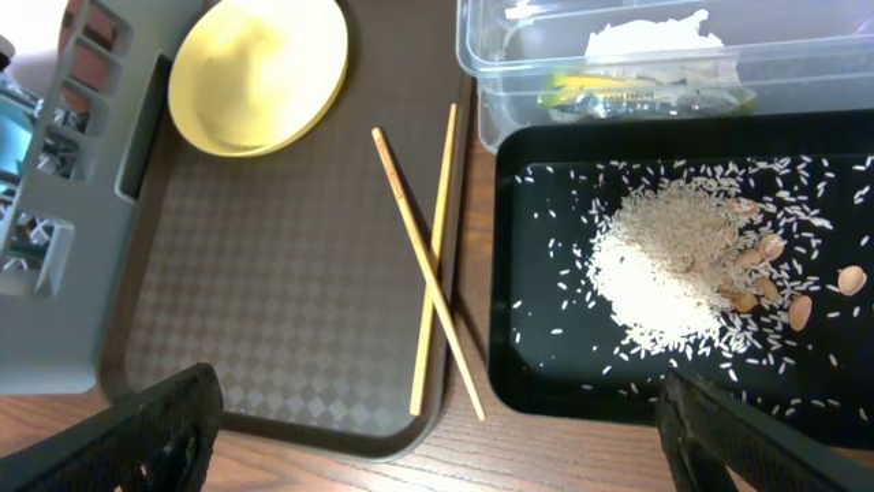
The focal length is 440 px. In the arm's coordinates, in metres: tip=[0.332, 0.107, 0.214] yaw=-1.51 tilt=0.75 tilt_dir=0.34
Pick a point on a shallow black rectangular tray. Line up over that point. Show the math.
Shallow black rectangular tray: at (548, 366)
Spot straight below the gripper: (514, 387)
Offset right in the image ~ 0.023 m
Offset up in the image ~ 0.014 m
Image right, in the arm's axes = (cos(yaw), sin(yaw)) = (cos(-1.51), sin(-1.51)) = (0.061, -0.998)
Image up, in the arm's axes = (-sin(yaw), cos(yaw)) = (0.998, 0.061)
Move = offset right * image right + offset up * image up = 0.023 * (0.061, -0.998) + 0.014 * (0.998, 0.061) = (0.015, -0.022) m
Target = tip + move = (0.332, 0.107) + (0.015, -0.022) = (0.347, 0.085) m
Length of the move = sqrt(0.015**2 + (-0.022)**2) = 0.027 m
Lined up to begin with (within 0.02 m)? 0.027 >= 0.02, so no
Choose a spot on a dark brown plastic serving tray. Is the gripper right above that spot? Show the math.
Dark brown plastic serving tray: at (271, 286)
Spot straight below the gripper: (514, 387)
Offset right in the image ~ -0.194 m
Offset up in the image ~ 0.076 m
Image right, in the arm's axes = (cos(yaw), sin(yaw)) = (cos(-1.51), sin(-1.51)) = (0.061, -0.998)
Image up, in the arm's axes = (-sin(yaw), cos(yaw)) = (0.998, 0.061)
Move = offset right * image right + offset up * image up = -0.194 * (0.061, -0.998) + 0.076 * (0.998, 0.061) = (0.064, 0.198) m
Target = tip + move = (0.332, 0.107) + (0.064, 0.198) = (0.396, 0.305) m
Length of the move = sqrt(0.064**2 + 0.198**2) = 0.208 m
Lined up (within 0.02 m)? 0.208 >= 0.02, so no
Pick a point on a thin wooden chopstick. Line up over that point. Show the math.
Thin wooden chopstick: at (419, 250)
Spot straight below the gripper: (514, 387)
Offset right in the image ~ -0.065 m
Offset up in the image ~ 0.096 m
Image right, in the arm's axes = (cos(yaw), sin(yaw)) = (cos(-1.51), sin(-1.51)) = (0.061, -0.998)
Image up, in the arm's axes = (-sin(yaw), cos(yaw)) = (0.998, 0.061)
Move = offset right * image right + offset up * image up = -0.065 * (0.061, -0.998) + 0.096 * (0.998, 0.061) = (0.092, 0.071) m
Target = tip + move = (0.332, 0.107) + (0.092, 0.071) = (0.424, 0.178) m
Length of the move = sqrt(0.092**2 + 0.071**2) = 0.116 m
Lined up to begin with (within 0.02 m)? 0.116 >= 0.02, so no
